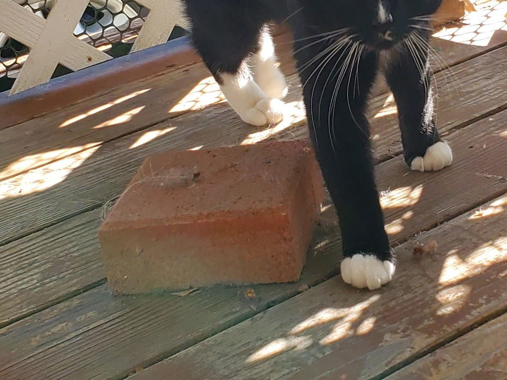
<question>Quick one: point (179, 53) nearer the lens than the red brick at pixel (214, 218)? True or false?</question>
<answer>false</answer>
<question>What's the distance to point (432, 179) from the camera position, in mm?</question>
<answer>1022 mm</answer>
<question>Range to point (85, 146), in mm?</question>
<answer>1189 mm</answer>
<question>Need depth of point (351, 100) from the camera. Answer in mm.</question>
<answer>947 mm</answer>
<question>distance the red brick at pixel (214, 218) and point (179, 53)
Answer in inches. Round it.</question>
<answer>20 in</answer>
